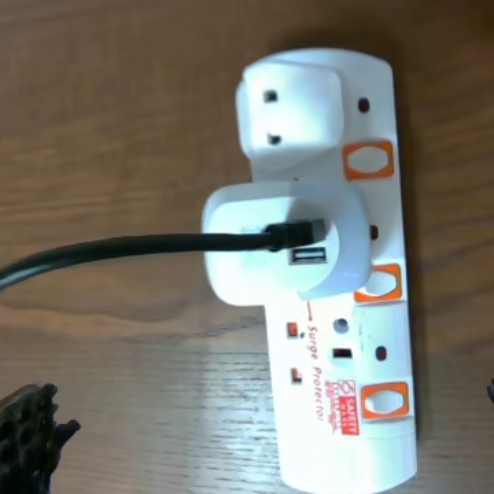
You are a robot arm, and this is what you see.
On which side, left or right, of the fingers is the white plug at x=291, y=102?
Hmm, right.

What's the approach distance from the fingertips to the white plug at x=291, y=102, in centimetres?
12.9 centimetres along the approach axis.

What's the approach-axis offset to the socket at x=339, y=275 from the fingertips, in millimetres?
It's 75 millimetres.

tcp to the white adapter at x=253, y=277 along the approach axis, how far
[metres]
I'd say 0.082 metres.

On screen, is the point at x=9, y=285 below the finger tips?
No.

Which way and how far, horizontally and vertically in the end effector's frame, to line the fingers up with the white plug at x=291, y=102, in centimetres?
Shift 1.3 centimetres right and 4.7 centimetres up.

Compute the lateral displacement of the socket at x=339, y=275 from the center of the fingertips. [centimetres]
Best guess: 3.0 centimetres right.

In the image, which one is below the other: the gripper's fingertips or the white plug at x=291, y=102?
In the image, the gripper's fingertips are below the white plug at x=291, y=102.

